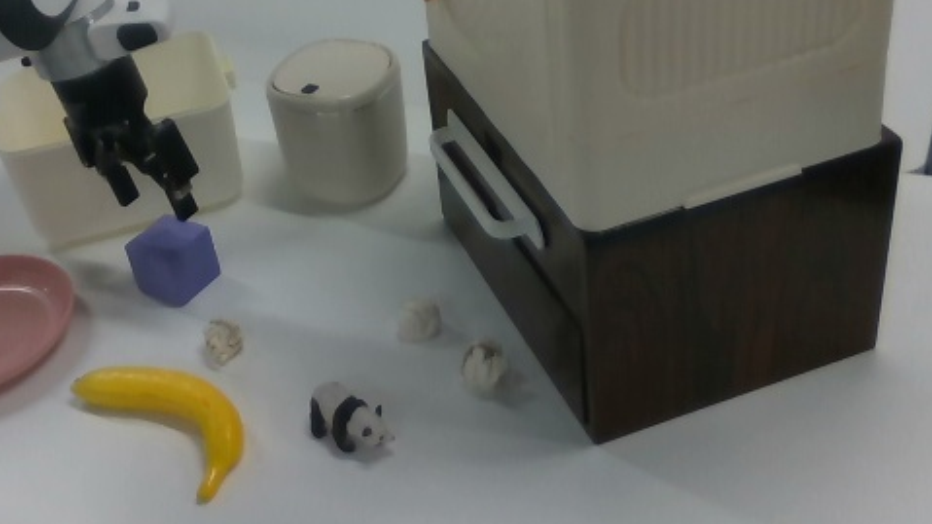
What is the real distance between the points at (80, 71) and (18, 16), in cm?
12.5
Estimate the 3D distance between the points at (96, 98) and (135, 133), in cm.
4.8
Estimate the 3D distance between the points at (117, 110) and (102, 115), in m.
0.01
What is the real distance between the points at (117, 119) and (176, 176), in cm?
7.2
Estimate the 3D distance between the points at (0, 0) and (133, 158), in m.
0.23
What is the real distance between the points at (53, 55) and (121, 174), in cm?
18.2
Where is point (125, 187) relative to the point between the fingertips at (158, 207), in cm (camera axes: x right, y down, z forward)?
-3.6, -1.8, 2.1
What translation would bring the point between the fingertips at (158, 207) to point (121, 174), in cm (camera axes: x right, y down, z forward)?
-3.9, -3.2, 1.5
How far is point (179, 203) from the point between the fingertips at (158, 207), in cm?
5.6
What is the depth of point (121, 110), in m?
1.05
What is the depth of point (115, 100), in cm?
104.3
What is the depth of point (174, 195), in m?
1.09
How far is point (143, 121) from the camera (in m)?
1.07
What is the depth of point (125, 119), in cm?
105.4
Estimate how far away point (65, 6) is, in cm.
93.5
